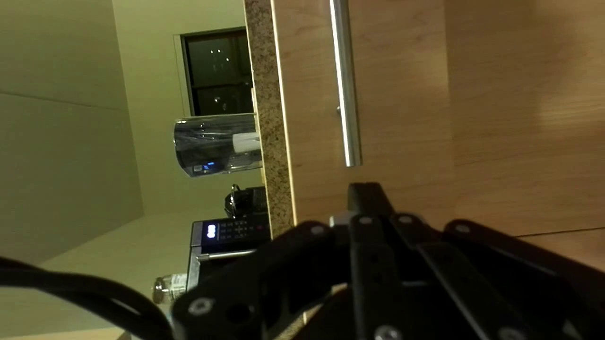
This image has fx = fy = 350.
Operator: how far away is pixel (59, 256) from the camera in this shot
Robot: I'd estimate 141 in.
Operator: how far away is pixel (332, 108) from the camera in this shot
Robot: I'd estimate 7 in.
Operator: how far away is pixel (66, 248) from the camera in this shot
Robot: I'd estimate 145 in.
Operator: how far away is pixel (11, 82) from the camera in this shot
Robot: I'd estimate 129 in.
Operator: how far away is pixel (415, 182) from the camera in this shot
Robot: I'd estimate 7 in.
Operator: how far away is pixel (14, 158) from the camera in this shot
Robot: I'd estimate 127 in.
